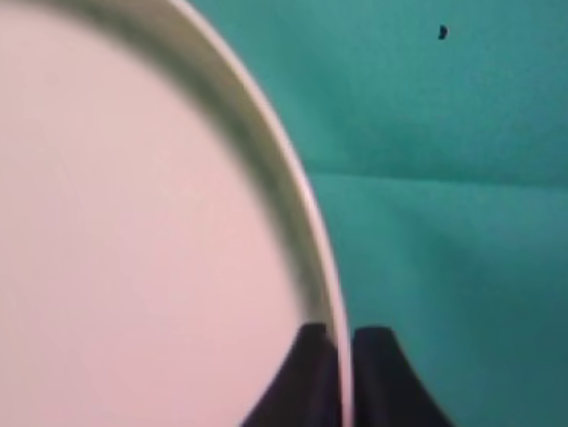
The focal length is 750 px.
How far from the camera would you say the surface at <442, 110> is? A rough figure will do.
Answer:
around 0.22 m
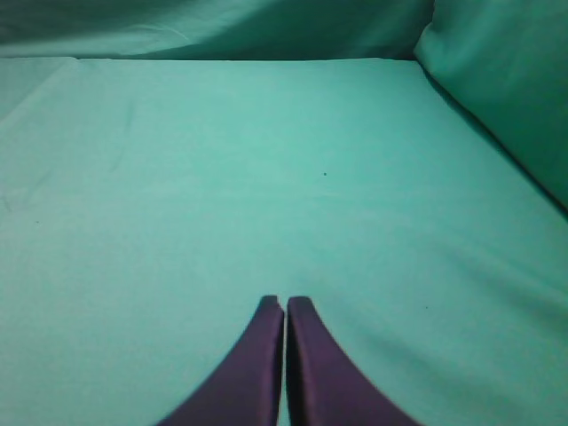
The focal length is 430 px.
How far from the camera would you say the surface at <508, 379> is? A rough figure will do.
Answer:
around 0.25 m
